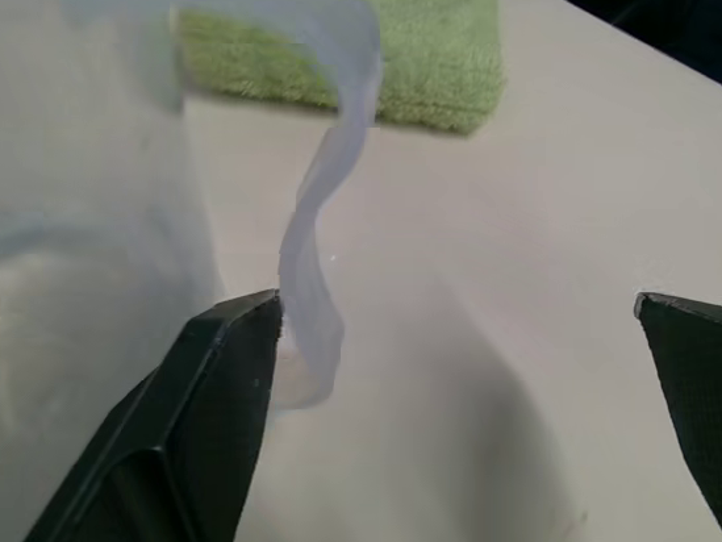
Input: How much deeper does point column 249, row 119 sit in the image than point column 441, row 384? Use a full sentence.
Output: The difference in camera distance, point column 249, row 119 minus point column 441, row 384, is 55 mm.
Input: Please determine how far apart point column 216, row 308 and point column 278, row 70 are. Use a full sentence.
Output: The straight-line distance between point column 216, row 308 and point column 278, row 70 is 133 mm.
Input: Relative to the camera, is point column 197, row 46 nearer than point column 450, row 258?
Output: No
